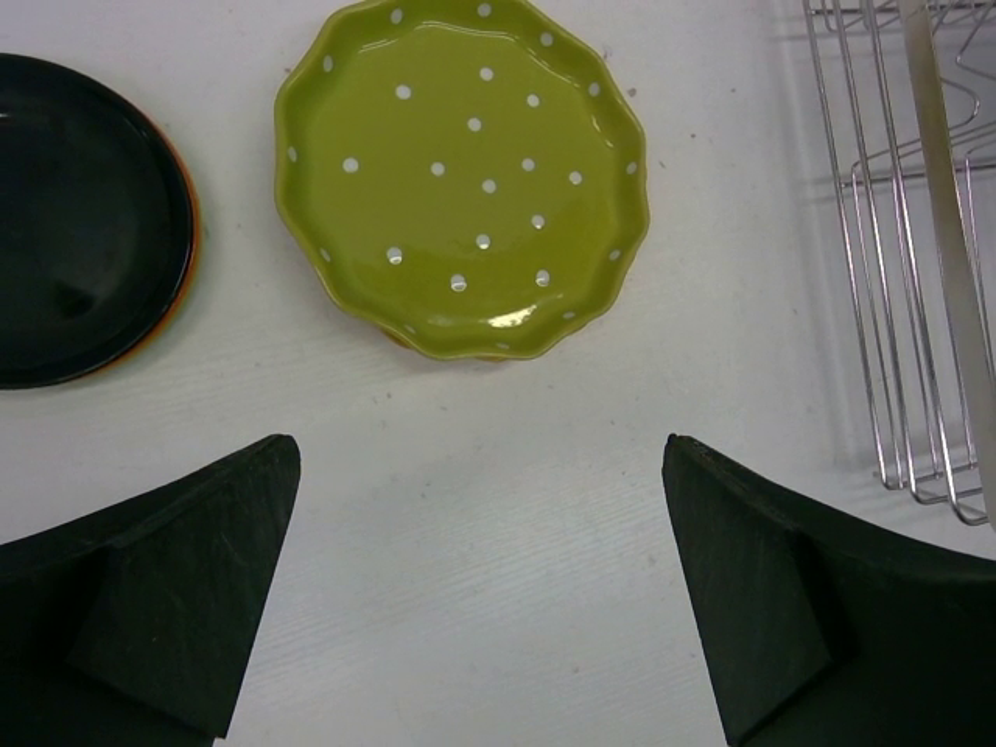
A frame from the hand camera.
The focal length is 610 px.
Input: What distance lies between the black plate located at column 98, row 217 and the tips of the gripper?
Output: 0.244 m
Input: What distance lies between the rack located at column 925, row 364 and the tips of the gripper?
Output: 0.381 m
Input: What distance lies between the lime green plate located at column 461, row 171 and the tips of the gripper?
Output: 0.204 m
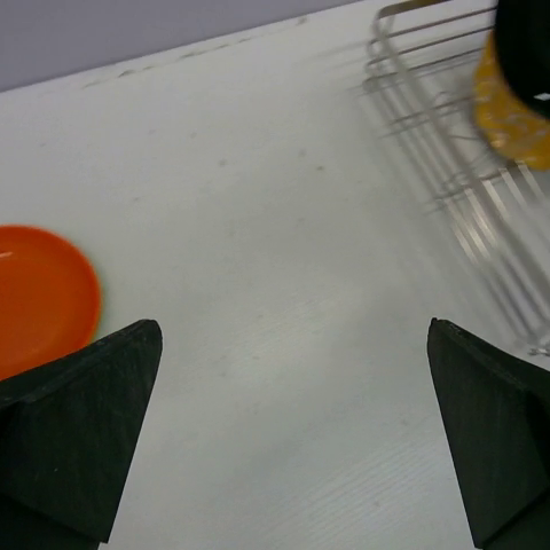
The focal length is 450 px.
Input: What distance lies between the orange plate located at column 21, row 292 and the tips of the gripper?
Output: 0.342 m
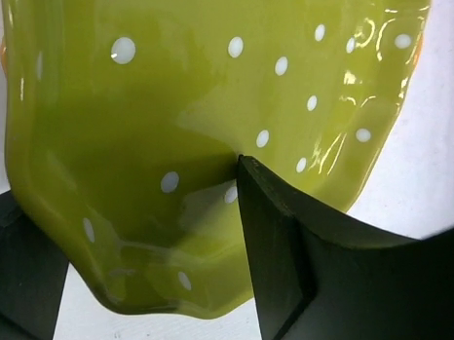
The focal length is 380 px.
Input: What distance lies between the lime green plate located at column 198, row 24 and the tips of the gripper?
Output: 0.055 m
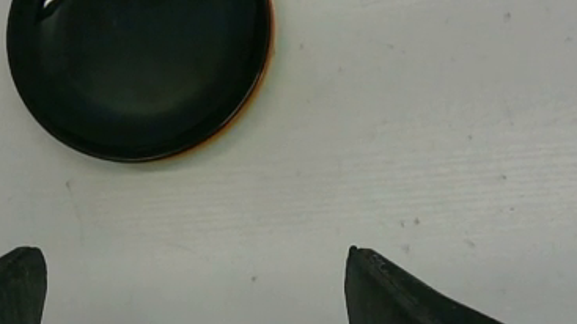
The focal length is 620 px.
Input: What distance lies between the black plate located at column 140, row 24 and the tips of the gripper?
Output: 0.233 m
